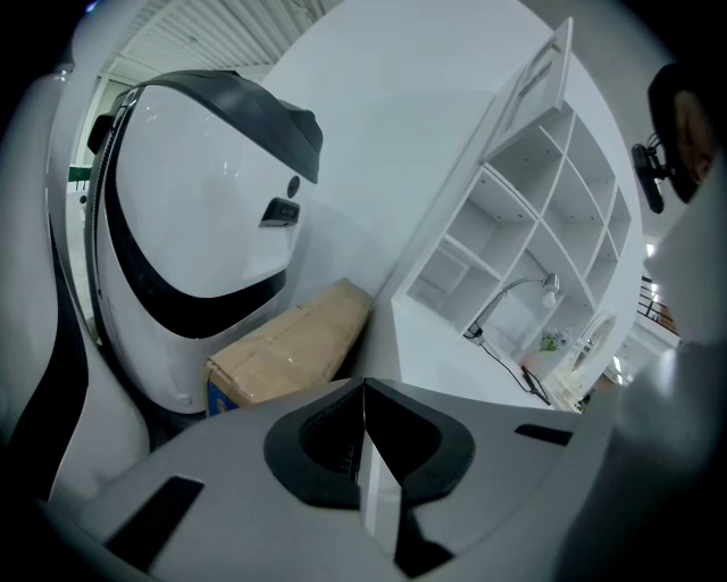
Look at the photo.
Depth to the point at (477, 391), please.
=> around 303 mm
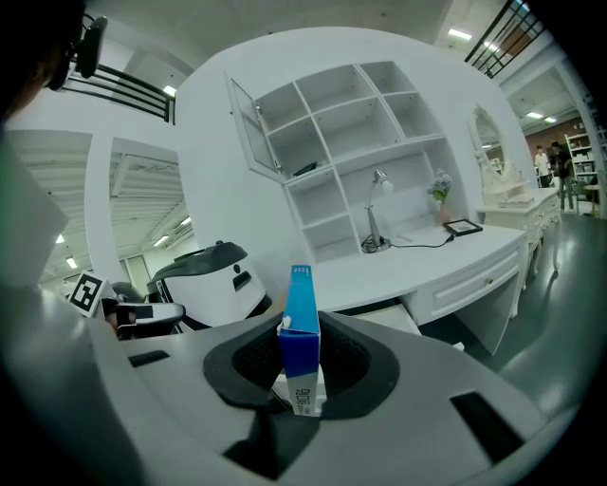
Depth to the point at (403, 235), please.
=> around 791 mm
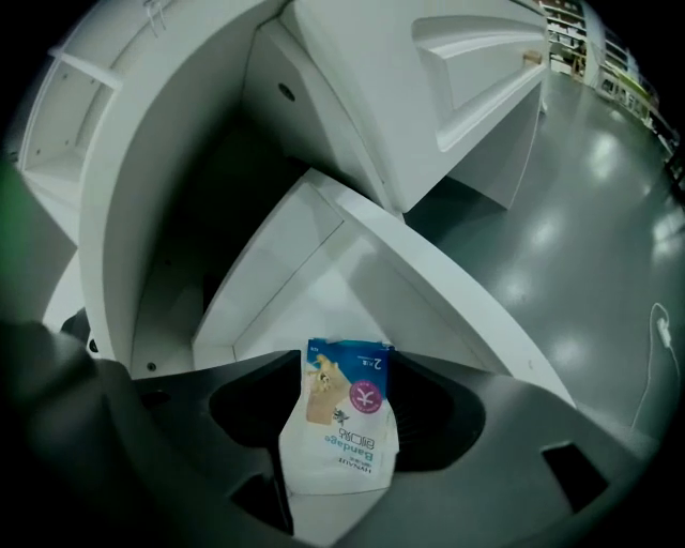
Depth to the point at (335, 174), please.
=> around 142 mm
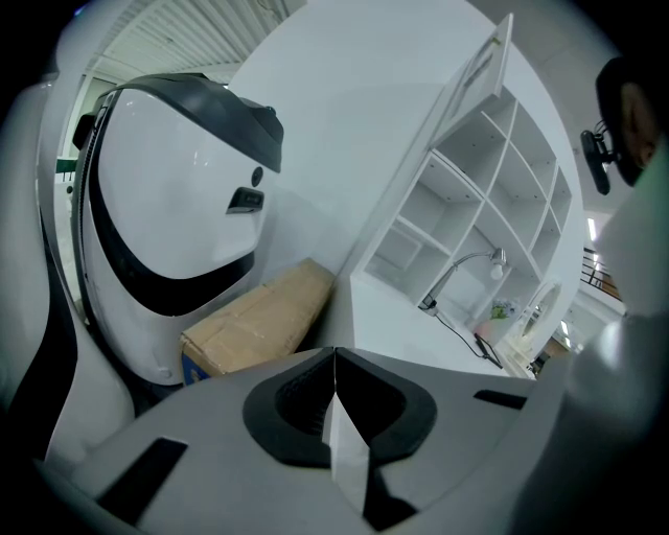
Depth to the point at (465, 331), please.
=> around 679 mm
